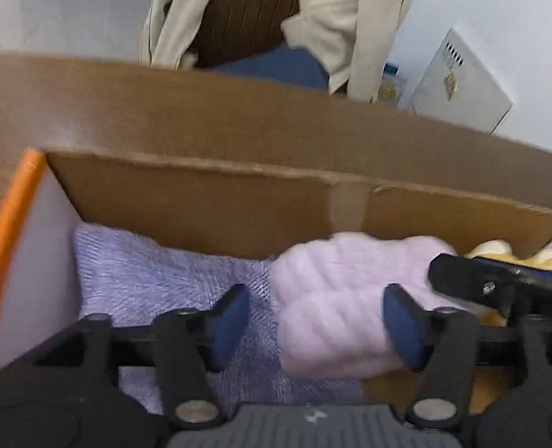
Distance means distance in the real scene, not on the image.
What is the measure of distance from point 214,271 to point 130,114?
6.05 inches

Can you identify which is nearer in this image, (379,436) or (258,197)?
(379,436)

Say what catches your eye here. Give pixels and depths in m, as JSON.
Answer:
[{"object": "fluffy pale-purple towel", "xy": [351, 287], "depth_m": 0.162}, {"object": "table", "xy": [209, 112], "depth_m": 0.294}, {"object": "orange-rimmed cardboard box", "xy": [9, 221], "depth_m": 0.124}, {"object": "folded lilac knit cloth", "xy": [144, 276], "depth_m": 0.157}]

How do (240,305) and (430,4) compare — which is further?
(430,4)

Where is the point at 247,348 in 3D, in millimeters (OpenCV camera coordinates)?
(-13, 53, 168)

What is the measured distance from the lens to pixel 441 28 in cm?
117.4

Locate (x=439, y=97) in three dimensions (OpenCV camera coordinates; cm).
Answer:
(51.1, -39.7, 116.3)

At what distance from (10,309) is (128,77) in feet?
0.764

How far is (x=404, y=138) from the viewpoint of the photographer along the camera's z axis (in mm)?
344

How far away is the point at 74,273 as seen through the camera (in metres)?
0.166

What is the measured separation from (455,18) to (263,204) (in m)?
1.261

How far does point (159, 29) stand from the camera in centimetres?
74.5

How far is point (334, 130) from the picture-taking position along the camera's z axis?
1.058 ft

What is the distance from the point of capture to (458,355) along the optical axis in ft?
0.249

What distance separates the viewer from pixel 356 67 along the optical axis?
77.9cm

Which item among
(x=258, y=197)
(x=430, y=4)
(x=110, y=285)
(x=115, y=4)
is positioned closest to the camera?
(x=110, y=285)

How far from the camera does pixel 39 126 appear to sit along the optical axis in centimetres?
24.2
